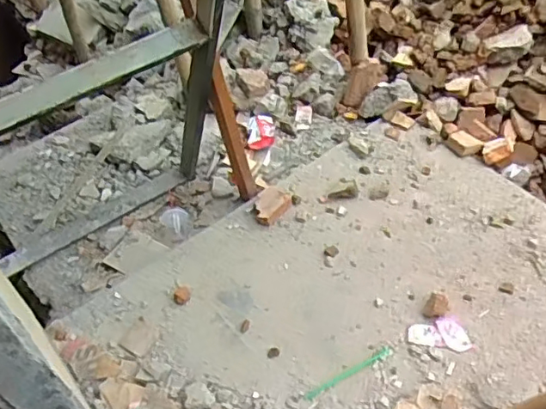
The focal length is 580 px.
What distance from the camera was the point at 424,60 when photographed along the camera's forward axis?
224.1cm

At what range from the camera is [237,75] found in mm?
2282

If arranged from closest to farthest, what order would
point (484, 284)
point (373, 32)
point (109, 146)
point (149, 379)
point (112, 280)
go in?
1. point (149, 379)
2. point (484, 284)
3. point (112, 280)
4. point (109, 146)
5. point (373, 32)

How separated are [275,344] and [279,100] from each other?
1.06 m

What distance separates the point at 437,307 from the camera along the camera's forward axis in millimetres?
1616

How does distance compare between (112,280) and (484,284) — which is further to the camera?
(112,280)

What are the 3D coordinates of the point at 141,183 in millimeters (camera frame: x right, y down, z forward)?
(-474, -76, 2087)

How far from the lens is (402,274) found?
170.0 cm

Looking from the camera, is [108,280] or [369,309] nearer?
[369,309]

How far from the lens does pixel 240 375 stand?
1.50 m

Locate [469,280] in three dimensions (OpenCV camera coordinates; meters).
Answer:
(0.567, 0.220, 1.676)

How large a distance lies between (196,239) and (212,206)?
0.799ft

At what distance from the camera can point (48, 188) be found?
2.15 metres

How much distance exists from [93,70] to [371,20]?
144.4cm

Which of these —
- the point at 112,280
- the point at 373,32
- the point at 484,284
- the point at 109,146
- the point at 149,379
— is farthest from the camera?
the point at 373,32

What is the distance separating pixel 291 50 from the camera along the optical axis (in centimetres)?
238.2

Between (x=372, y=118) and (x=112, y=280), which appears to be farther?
(x=372, y=118)

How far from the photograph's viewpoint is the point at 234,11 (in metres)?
2.44

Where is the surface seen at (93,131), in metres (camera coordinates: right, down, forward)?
(-0.723, -0.296, 2.330)

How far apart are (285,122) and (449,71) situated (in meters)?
0.65

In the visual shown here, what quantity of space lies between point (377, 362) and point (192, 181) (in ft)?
3.18

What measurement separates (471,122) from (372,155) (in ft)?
1.28

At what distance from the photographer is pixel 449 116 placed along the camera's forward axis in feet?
6.90
